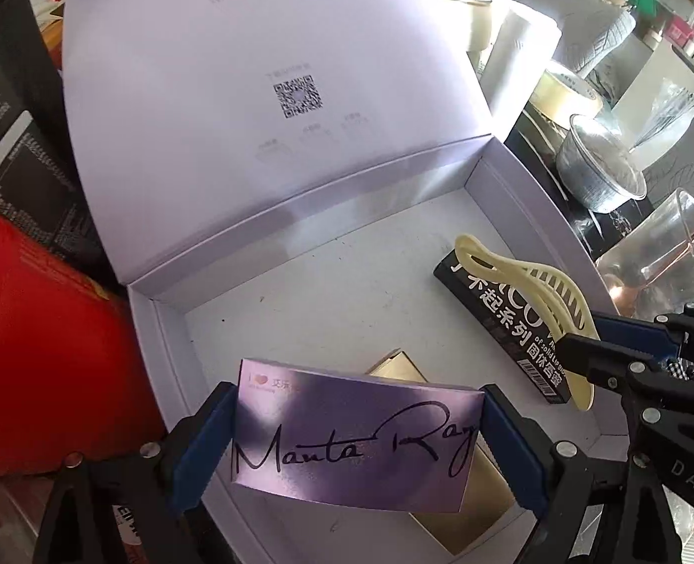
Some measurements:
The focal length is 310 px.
Where along the depth axis is the gold box near column 467, row 507, counting from the camera? A rough figure will do.
103 millimetres
How far does the surface at column 308, row 56 lie from the point of view of this shot? A rough figure will do.
118 millimetres
How far does the lavender box near column 167, row 341 lie from the point of view of this shot? A rough figure will do.
132 millimetres
Any idea how far the surface at column 98, row 325 is from the lavender box near column 167, row 341? A rough figure will do.
40 millimetres
is the camera less than 50 millimetres away from the surface at column 199, row 531
no
